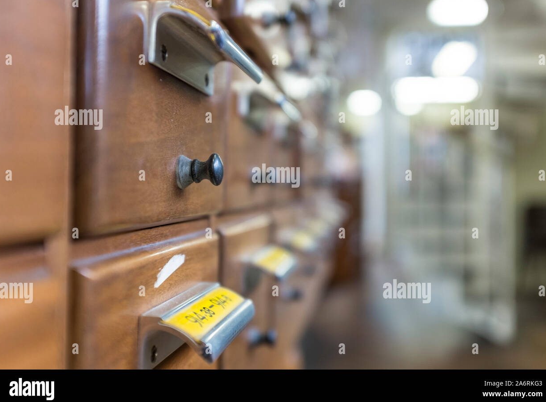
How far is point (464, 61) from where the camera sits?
10.4ft

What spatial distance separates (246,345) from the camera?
464 mm

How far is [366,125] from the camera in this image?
3.96 m

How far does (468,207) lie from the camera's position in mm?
2466

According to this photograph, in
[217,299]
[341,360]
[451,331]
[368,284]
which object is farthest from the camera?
[368,284]

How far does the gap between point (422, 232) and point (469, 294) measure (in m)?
1.06

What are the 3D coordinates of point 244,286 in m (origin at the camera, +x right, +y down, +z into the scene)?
(-0.03, 0.10, 0.44)

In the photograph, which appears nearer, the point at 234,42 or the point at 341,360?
the point at 234,42

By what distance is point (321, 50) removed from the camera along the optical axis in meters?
1.20

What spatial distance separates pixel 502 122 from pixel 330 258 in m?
1.49

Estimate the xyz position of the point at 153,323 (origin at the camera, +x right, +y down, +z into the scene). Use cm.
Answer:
(-7, 7, 23)

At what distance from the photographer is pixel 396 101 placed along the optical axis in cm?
385

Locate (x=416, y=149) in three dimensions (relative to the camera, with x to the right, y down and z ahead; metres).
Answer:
(1.37, -0.49, 3.66)

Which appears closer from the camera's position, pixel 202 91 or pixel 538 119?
pixel 202 91

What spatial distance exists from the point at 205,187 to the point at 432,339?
193cm

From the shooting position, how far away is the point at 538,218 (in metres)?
2.96

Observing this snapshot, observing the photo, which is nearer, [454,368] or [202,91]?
[202,91]

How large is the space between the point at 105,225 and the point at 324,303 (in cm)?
202

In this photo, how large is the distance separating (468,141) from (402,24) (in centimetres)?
168

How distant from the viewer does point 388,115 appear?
13.0ft

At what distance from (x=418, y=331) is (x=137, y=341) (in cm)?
204

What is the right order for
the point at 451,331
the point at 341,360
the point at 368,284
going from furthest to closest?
1. the point at 368,284
2. the point at 451,331
3. the point at 341,360

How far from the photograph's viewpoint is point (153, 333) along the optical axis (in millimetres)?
247
